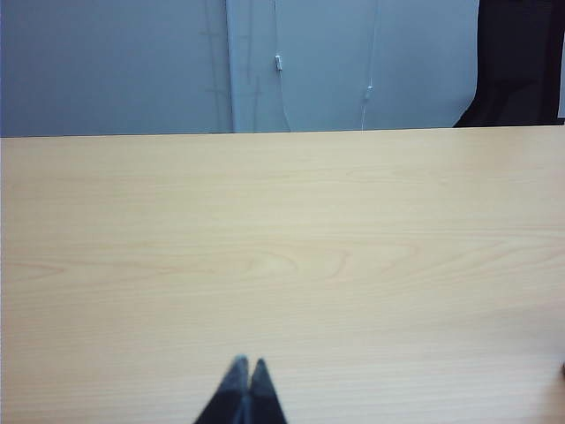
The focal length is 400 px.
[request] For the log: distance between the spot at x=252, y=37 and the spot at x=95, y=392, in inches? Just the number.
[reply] 70.8
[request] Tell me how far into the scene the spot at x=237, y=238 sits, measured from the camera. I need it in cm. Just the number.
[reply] 42.6
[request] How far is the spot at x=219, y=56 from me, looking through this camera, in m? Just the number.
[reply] 1.840
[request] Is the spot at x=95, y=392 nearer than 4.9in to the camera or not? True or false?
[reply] false
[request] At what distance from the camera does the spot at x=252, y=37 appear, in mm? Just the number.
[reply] 1817
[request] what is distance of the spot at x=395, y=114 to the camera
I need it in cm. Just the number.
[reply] 203.6
